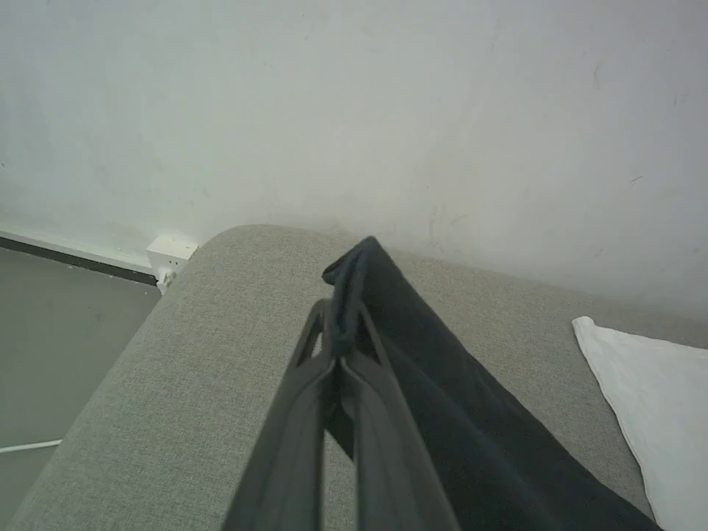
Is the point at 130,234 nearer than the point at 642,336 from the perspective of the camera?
No

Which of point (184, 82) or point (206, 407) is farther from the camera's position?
point (184, 82)

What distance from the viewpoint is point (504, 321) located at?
43.2 centimetres

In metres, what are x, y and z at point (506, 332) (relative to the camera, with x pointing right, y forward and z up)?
(0.173, 0.421, -0.076)

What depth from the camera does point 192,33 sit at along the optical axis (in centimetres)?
47.1

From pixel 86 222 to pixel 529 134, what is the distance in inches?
34.54

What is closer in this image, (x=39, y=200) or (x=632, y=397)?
(x=632, y=397)

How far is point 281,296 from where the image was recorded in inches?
16.54

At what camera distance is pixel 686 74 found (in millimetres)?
380

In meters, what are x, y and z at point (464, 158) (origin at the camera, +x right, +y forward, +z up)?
(0.152, 0.503, 0.148)

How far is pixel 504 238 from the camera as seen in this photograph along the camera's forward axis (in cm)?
57.5

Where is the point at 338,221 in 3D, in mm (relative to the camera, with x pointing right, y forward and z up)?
(-29, 627, 75)

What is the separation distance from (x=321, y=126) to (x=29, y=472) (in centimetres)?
63.5

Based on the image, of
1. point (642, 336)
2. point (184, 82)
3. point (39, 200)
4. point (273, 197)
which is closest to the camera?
point (642, 336)

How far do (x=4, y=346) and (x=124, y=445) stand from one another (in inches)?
21.21

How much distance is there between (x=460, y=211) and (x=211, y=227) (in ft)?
1.51

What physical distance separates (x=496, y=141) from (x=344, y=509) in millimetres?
445

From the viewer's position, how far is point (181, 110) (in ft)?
1.81

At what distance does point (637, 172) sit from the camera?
46.3 centimetres

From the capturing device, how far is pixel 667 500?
297 millimetres

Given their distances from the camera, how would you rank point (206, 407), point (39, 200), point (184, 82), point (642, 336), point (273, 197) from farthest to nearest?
point (39, 200), point (273, 197), point (184, 82), point (642, 336), point (206, 407)

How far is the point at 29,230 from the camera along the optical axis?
844 millimetres

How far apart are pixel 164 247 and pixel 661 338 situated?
846 mm
